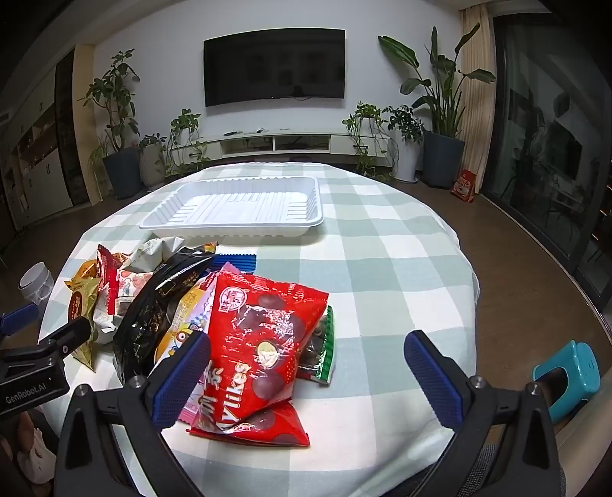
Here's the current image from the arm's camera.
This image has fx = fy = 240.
Between the green-edged packet at (325, 344) and the white ribbed plastic tray at (317, 214), which is further from where the shot was taken? white ribbed plastic tray
When you look at this picture and think about how far things are from the camera, which would you say is nearer, the spot at (158, 305) or the spot at (375, 226)? spot at (158, 305)
Depth to the spot at (245, 67), please. Use inches. Just the number. 61.3
The spot at (225, 209) vs the spot at (150, 92), which is nearer the lens? spot at (225, 209)
What distance is the spot at (152, 166) from the camera at (inches)? Just the number. 70.7
Depth estimate for the spot at (185, 272), please. Use inches. Just the number. 6.7
Distance from the white ribbed plastic tray at (317, 214) to the green-edged packet at (325, 344) (inches)? Just the number. 7.1
